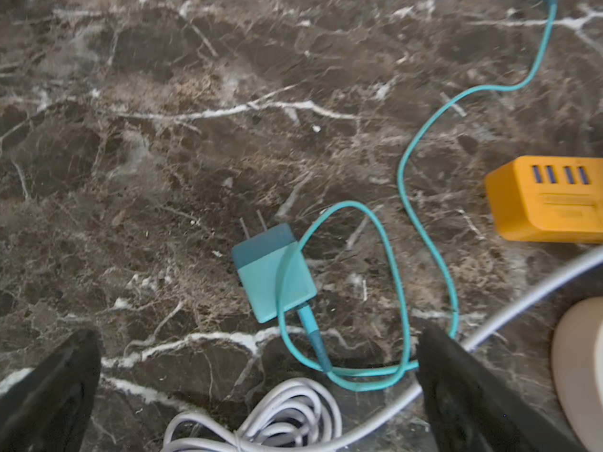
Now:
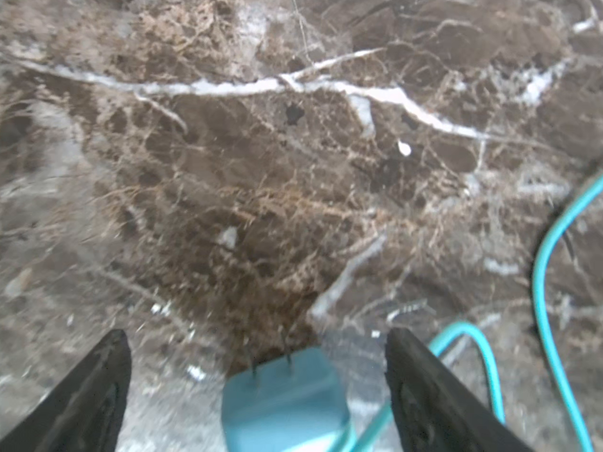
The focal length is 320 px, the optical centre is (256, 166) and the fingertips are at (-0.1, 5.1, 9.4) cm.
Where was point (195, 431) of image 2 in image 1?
[219, 285]
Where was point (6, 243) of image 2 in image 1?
[111, 199]
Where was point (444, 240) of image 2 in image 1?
[344, 170]
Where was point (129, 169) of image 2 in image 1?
[173, 156]
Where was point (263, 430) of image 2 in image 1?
[256, 265]
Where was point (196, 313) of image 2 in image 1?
[214, 222]
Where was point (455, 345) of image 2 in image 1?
[360, 223]
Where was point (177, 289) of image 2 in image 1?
[203, 211]
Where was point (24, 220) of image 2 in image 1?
[120, 186]
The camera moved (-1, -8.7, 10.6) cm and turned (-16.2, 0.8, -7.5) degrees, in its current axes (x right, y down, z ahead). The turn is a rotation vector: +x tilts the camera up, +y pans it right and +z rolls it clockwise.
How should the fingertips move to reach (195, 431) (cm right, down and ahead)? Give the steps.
Same point in image 1: (219, 285)
Lens distortion: small
Without the rotation = (219, 285) rotated by (16.2, -0.8, 7.5) degrees = (208, 184)
Parallax in y = 184 - 431 = -247 px
Pixels from centre = 184 - 166 = 18 px
Depth = (focal length · move down - pixels from centre · move ahead) / parallax = (320 · (-8.7) - 18 · 10.6) / (-247) = (-2784 - 190.8) / (-247) = -2974.8 / (-247) = 12.0 cm
Right of the camera ≈ -2.3 cm
Down from the camera ≈ 9.3 cm
From the fingertips = (right, down, depth) - fingertips = (-2.3, 9.3, 12.0) - (-0.1, 5.1, 9.4) = (-2.2, 4.2, 2.6) cm
Between the fingers? no
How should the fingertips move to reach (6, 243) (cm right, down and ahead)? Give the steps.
Same point in image 1: (111, 199)
Lens distortion: small
Without the rotation = (111, 199) rotated by (16.2, -0.8, 7.5) degrees = (106, 88)
Parallax in y = 88 - 243 = -155 px
Pixels from centre = 88 - 166 = -78 px
Depth = (focal length · move down - pixels from centre · move ahead) / parallax = (320 · (-8.7) - (-78) · 10.6) / (-155) = (-2784 - (-826.8)) / (-155) = -1957.2 / (-155) = 12.6 cm
Right of the camera = (x - centre x) · depth / focal length = (6 - 256) · 12.6 / 320 = -9.8 cm
Down from the camera = (y - centre y) · depth / focal length = (243 - 166) · 12.6 / 320 = 3.0 cm
From the fingertips = (right, down, depth) - fingertips = (-9.8, 3.0, 12.6) - (-0.1, 5.1, 9.4) = (-9.7, -2.1, 3.2) cm
Between the fingers? no
